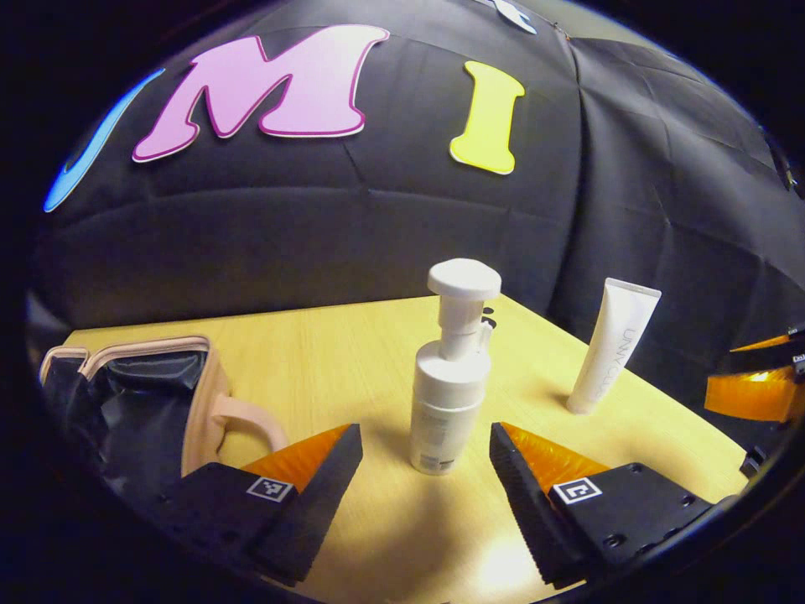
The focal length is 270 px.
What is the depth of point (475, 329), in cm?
12.2
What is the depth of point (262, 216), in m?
0.31
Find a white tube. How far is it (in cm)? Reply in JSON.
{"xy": [613, 345], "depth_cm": 20.4}
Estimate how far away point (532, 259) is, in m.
0.60
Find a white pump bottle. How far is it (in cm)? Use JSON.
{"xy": [452, 373], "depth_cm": 12.6}
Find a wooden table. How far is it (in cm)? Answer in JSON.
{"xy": [327, 351], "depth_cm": 34.0}
